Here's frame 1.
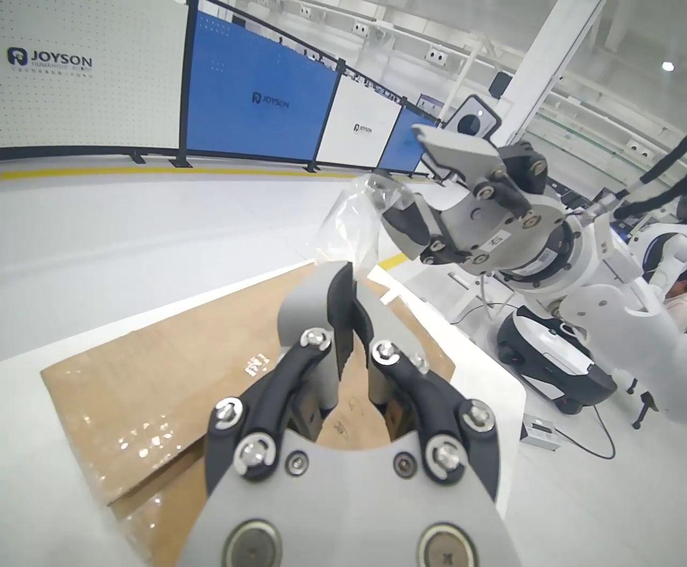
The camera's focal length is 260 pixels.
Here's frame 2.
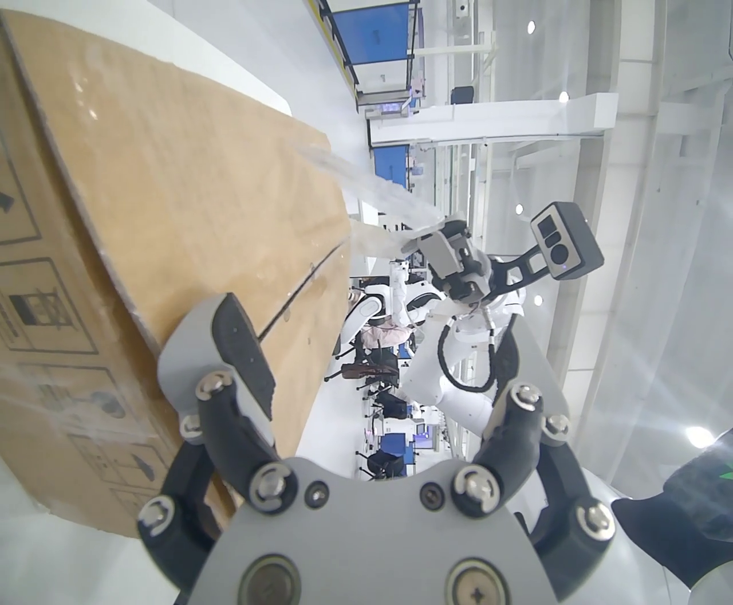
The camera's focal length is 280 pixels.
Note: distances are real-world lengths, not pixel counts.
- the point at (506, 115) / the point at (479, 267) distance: 5.86 meters.
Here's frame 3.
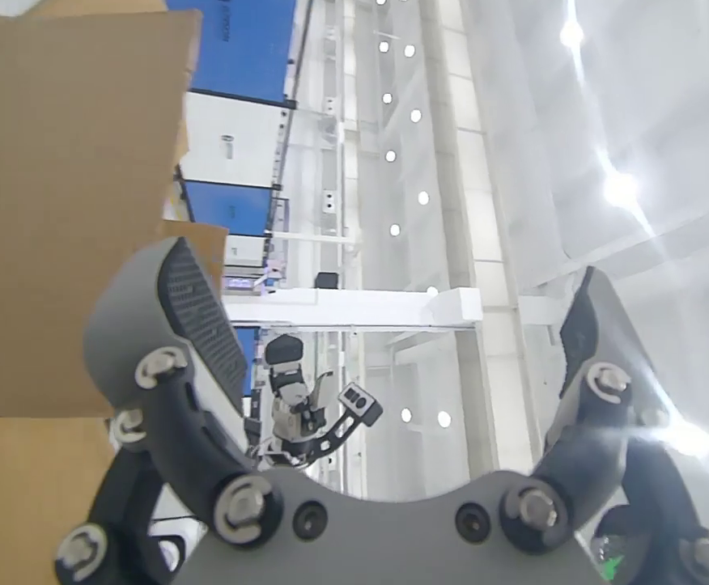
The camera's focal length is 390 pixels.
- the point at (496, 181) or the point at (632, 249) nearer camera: The point at (632, 249).
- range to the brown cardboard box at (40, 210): 0.19 meters.
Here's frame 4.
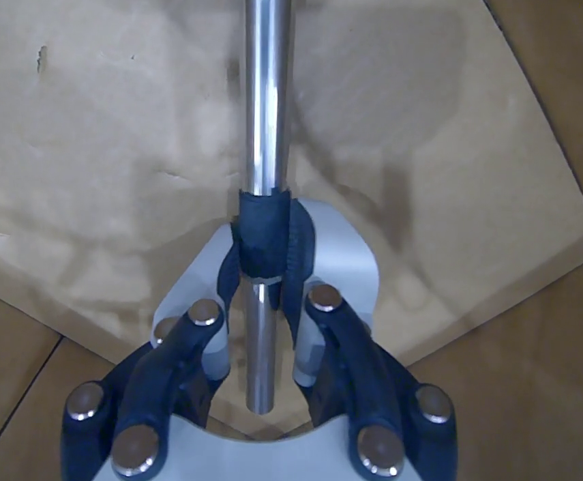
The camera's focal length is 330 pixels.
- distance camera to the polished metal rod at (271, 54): 0.09 meters.
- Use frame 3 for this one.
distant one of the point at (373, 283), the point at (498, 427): The point at (373, 283).
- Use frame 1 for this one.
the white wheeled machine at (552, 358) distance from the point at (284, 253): 1.78 meters.
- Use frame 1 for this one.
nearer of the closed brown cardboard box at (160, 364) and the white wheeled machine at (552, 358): The closed brown cardboard box.
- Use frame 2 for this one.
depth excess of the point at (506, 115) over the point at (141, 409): 4.52 meters.
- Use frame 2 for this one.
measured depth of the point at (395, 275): 1.83 meters.
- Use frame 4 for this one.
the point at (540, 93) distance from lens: 0.11 meters.
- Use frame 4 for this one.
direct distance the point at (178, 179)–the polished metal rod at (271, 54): 0.06 meters.
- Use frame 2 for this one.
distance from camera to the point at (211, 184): 0.11 meters.
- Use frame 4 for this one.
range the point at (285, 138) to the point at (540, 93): 0.09 meters.
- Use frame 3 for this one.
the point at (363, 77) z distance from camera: 7.25 meters.
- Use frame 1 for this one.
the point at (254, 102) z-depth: 2.11 meters.
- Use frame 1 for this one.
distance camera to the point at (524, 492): 1.09 meters.
